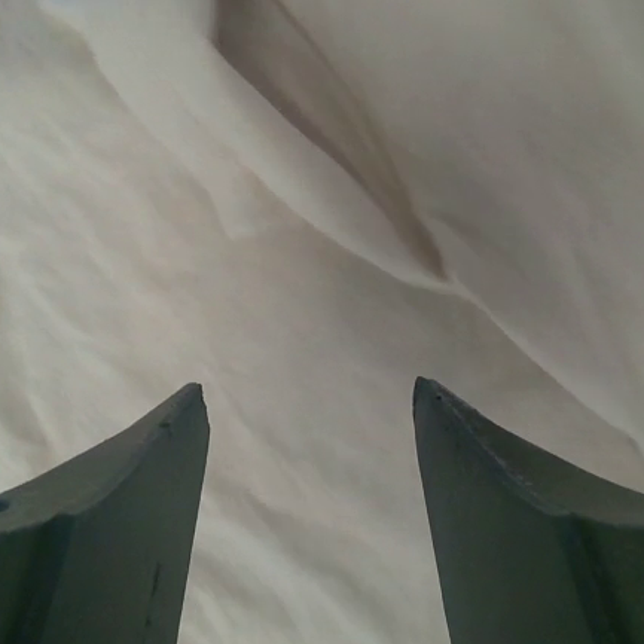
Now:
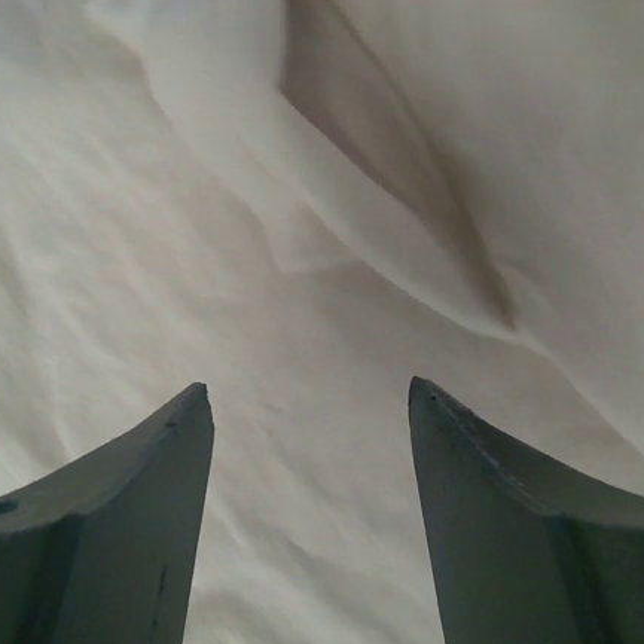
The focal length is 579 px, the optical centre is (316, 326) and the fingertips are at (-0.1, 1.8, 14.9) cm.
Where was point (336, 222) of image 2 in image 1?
[279, 186]
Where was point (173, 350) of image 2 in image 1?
[135, 321]
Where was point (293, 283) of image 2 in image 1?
[242, 248]
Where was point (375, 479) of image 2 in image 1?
[330, 435]
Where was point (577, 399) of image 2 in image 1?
[508, 344]
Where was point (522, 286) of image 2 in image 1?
[450, 237]
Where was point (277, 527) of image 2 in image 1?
[240, 484]
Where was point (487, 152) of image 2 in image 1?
[412, 114]
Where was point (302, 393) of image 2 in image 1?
[256, 354]
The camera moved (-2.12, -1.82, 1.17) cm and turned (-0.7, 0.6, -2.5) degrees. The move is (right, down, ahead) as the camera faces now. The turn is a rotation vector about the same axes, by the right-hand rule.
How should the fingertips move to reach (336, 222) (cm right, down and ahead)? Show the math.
Same point in image 1: (279, 186)
Lens distortion: small
With the camera's turn undone = (279, 186) rotated by (0.7, -0.6, 2.5) degrees = (279, 177)
Shift in x = 279 - 336 = -57 px
Pixels from centre = 279 - 316 = -37 px
Depth = (focal length * move right - pixels from centre * move ahead) / shift = (579 * (-2.12) - (-37) * 1.17) / (-57) = (-1227.48 - (-43.29)) / (-57) = -1184.19 / (-57) = 20.8 cm
Right of the camera = (x - centre x) * depth / focal length = (336 - 316) * 20.8 / 579 = 0.7 cm
Down from the camera = (y - centre y) * depth / focal length = (222 - 326) * 20.8 / 579 = -3.7 cm
From the fingertips = (right, down, depth) - fingertips = (0.7, -3.7, 20.8) - (-0.1, 1.8, 14.9) = (0.8, -5.5, 5.9) cm
Between the fingers? no
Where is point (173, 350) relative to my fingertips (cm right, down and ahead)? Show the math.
Same point in image 1: (135, 321)
Lens distortion: small
With the camera's turn undone = (135, 321) rotated by (0.7, -0.6, 2.5) degrees = (129, 306)
Shift in x = 129 - 173 = -44 px
Pixels from centre = 129 - 316 = -187 px
Depth = (focal length * move right - pixels from centre * move ahead) / shift = (579 * (-2.12) - (-187) * 1.17) / (-44) = (-1227.48 - (-218.79)) / (-44) = -1008.69 / (-44) = 22.9 cm
Right of the camera = (x - centre x) * depth / focal length = (173 - 316) * 22.9 / 579 = -5.7 cm
Down from the camera = (y - centre y) * depth / focal length = (350 - 326) * 22.9 / 579 = 0.9 cm
From the fingertips = (right, down, depth) - fingertips = (-5.7, 0.9, 22.9) - (-0.1, 1.8, 14.9) = (-5.6, -0.9, 8.0) cm
Between the fingers? no
